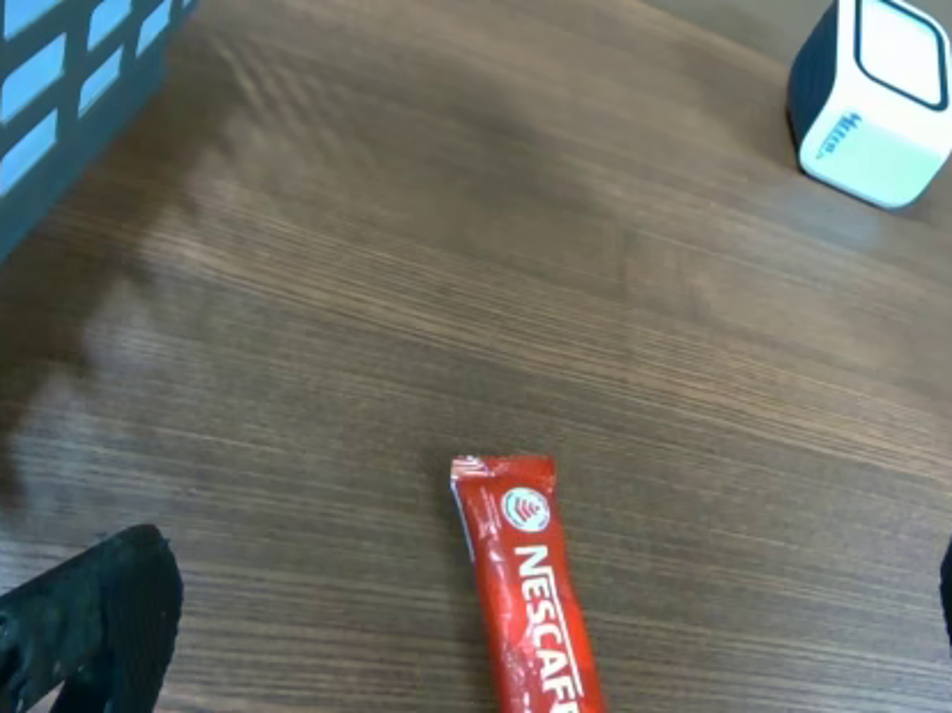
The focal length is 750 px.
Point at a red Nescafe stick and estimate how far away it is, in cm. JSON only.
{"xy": [546, 675], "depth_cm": 18.8}
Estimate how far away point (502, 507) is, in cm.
21.6
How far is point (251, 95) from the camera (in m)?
0.312
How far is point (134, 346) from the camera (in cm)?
21.7
